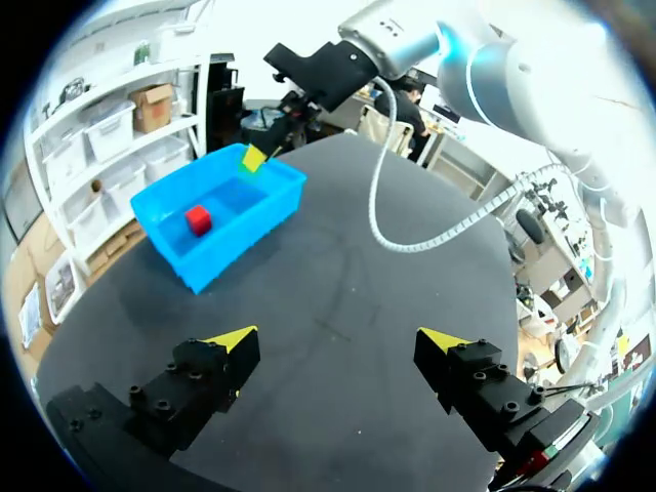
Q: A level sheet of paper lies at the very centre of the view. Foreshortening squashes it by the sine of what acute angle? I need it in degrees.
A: 47
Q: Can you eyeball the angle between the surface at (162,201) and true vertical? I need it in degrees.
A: 4
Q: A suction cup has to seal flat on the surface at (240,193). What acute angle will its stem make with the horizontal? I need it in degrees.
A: 89
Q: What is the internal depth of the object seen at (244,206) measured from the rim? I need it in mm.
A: 68
